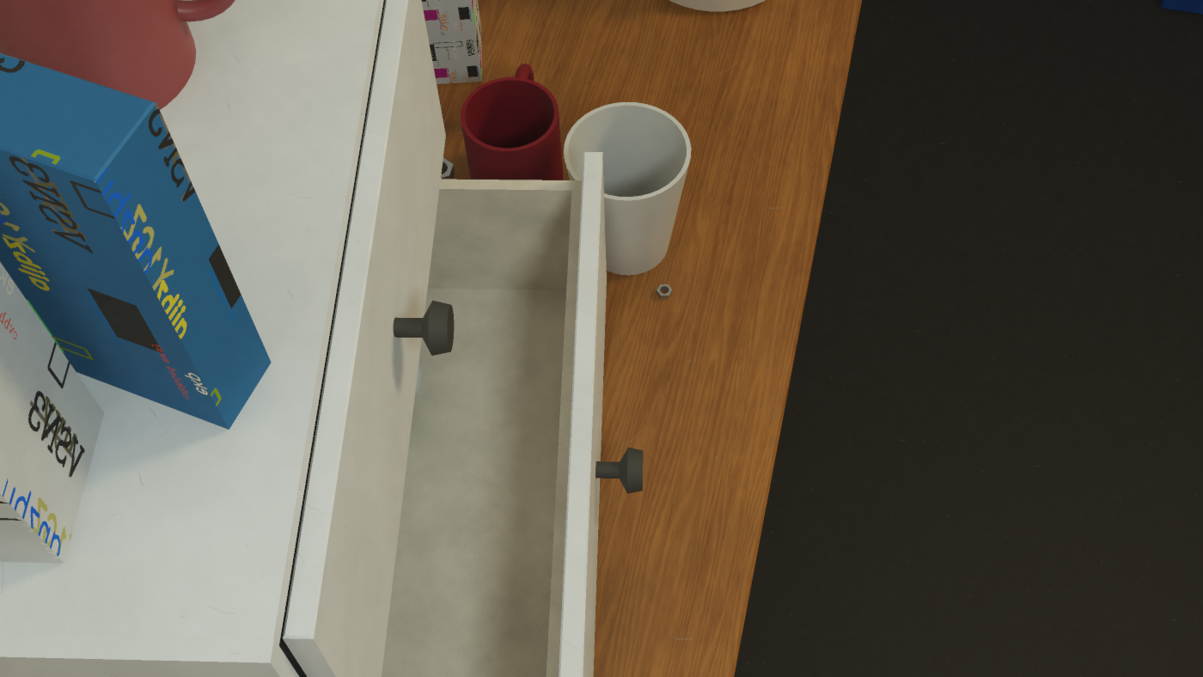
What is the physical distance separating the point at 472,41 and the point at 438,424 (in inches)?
12.62

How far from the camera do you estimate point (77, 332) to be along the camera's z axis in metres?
0.527

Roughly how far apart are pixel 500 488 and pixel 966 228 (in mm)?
1320

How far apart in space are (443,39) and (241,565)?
609 millimetres

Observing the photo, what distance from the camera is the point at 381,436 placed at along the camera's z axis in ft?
2.109

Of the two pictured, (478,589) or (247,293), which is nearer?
(247,293)

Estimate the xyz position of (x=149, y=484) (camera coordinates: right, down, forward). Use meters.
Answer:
(-0.181, 0.058, 0.539)

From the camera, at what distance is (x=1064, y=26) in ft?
7.317

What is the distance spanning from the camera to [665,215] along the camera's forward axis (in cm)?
91.8

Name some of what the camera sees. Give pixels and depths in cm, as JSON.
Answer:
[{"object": "cup", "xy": [633, 170], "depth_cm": 97.3}]

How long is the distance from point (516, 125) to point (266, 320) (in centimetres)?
46.8

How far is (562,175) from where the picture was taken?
100.8 centimetres

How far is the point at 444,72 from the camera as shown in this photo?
106.9 cm

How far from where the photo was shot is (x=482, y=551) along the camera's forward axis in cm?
85.1

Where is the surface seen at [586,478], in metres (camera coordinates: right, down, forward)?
(-0.008, 0.075, 0.721)

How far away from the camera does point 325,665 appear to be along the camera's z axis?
21.36 inches

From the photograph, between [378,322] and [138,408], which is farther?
[378,322]

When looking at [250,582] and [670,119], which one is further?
[670,119]
